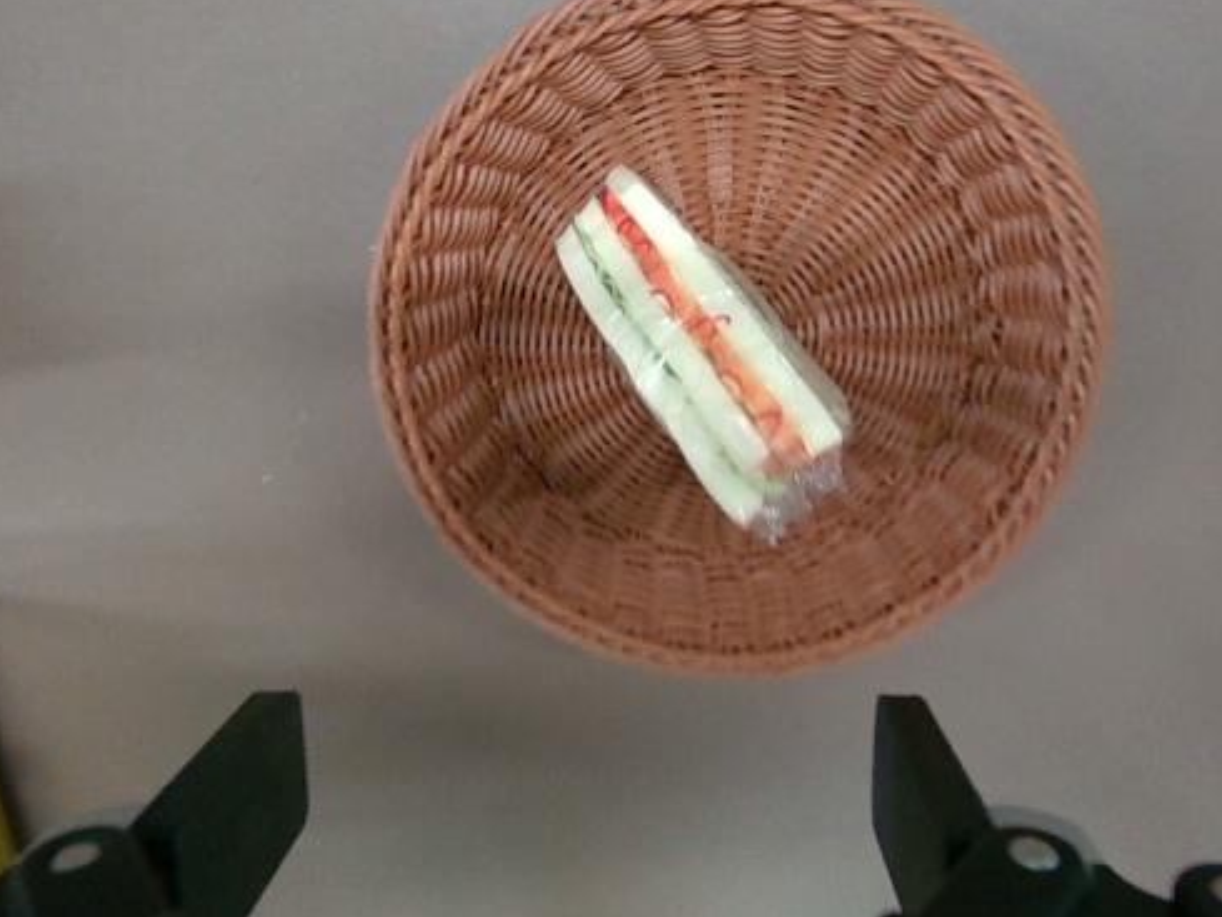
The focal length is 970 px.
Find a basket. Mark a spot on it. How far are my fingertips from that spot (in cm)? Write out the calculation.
Where the fingertips would meet: pixel (597, 708), depth ≈ 16.3 cm
Basket: pixel (463, 411), depth ≈ 42.2 cm
Ahead = object depth - fingertip depth = 42.2 - 16.3 = 25.9 cm
Right of the fingertips ≈ -7.7 cm
Down from the fingertips ≈ -4.7 cm
Distance = √(ahead² + right² + down²) = √(25.9² + (-7.7)² + (-4.7)²) = 27.4 cm
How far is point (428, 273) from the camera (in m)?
0.390
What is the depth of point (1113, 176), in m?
0.418
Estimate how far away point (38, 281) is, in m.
0.435
